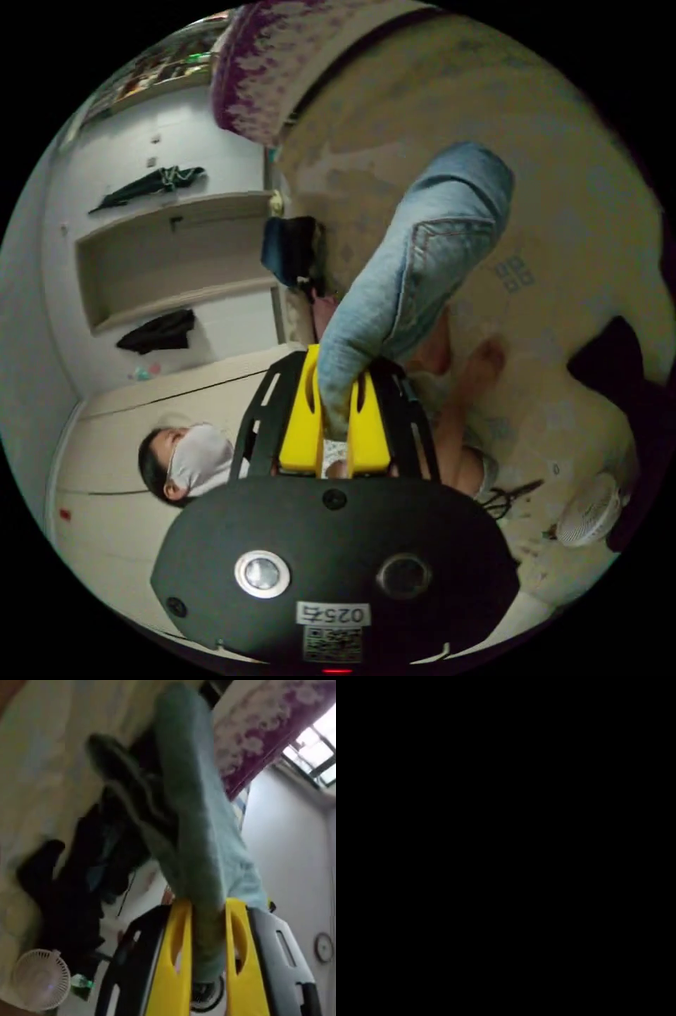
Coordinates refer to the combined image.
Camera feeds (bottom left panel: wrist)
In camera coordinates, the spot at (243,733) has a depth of 94.4 centimeters.
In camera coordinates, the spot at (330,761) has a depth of 322.3 centimeters.
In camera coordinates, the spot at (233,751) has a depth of 103.8 centimeters.
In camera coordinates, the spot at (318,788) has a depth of 344.0 centimeters.
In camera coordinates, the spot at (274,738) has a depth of 90.7 centimeters.
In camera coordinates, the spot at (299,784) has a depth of 355.1 centimeters.
